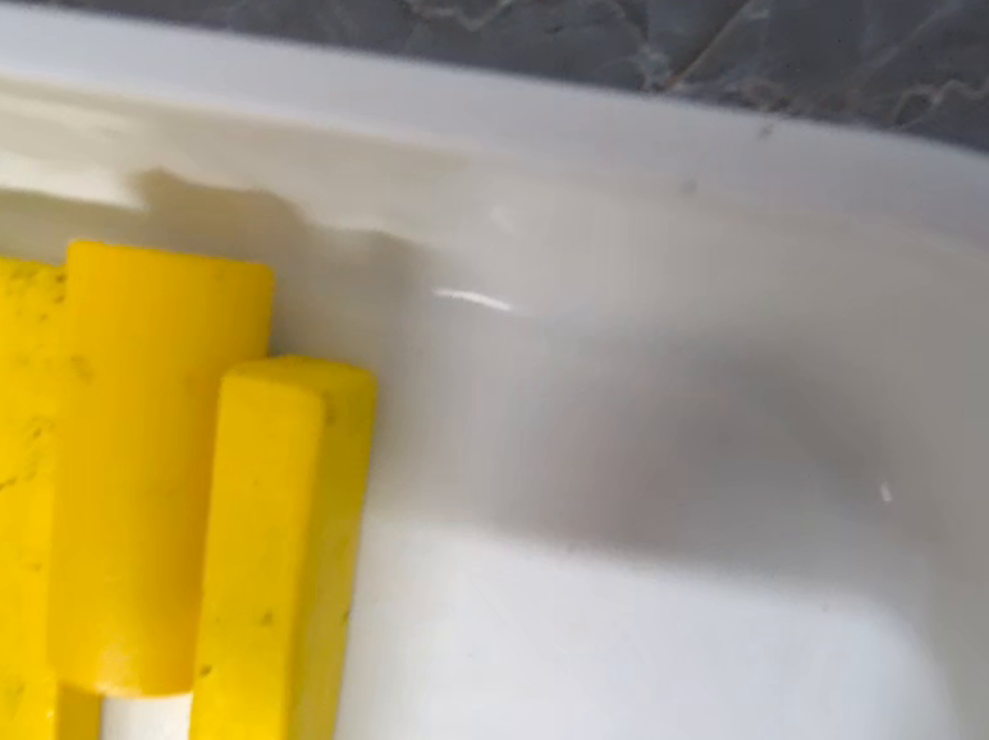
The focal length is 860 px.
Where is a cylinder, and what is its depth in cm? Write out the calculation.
Pixel: (154, 465)
Endpoints: (145, 697), (170, 251)
Span in pixels = sqrt((170 - 145)**2 + (697 - 251)**2) = 447 px
Physical span ~ 6.0 cm
Distance from the camera = focal length * physical span / span in pixels = 860 * 6.0 / 447 = 11.5 cm
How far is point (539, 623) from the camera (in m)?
0.137
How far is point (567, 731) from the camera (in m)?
0.139
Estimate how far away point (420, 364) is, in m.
0.136
